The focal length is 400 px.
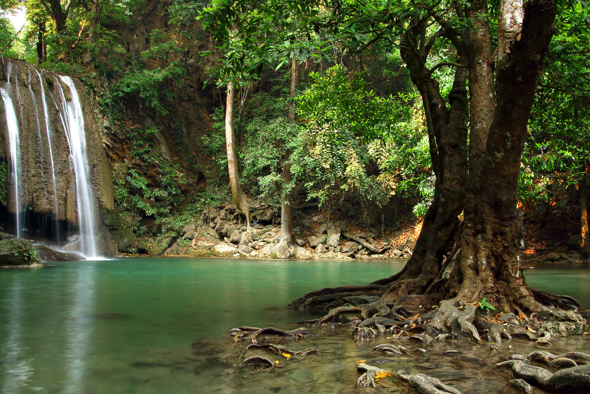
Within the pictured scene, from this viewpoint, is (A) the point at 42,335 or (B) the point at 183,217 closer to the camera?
(A) the point at 42,335

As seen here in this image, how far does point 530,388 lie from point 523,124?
322 cm

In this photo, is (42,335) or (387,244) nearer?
(42,335)

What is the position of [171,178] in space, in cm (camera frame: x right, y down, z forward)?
(-734, -109, 2385)

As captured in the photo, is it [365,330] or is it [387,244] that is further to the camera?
[387,244]

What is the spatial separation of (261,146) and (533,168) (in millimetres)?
14477

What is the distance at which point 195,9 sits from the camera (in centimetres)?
2263

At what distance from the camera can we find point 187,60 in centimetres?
2631

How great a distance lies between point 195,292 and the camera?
877 cm

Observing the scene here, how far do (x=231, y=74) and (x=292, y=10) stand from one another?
3.74ft

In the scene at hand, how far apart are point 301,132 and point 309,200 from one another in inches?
189

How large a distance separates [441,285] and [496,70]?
3097 mm

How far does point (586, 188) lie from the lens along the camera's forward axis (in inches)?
685

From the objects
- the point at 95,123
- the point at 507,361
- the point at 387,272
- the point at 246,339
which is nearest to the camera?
the point at 507,361

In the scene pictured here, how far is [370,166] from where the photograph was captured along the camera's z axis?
75.2 ft

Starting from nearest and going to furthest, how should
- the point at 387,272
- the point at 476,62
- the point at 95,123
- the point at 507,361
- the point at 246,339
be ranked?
the point at 507,361 → the point at 246,339 → the point at 476,62 → the point at 387,272 → the point at 95,123

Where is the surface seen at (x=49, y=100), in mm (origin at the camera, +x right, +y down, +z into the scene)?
(-11268, -4409, 18516)

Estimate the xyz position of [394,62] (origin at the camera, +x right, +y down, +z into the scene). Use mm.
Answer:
(5583, -7513, 23140)

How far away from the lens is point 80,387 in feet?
10.5

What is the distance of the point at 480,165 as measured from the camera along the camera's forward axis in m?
5.62

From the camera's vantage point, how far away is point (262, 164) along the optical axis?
20.7m

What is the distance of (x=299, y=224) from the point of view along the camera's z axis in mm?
22732

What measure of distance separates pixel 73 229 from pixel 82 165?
10.1ft
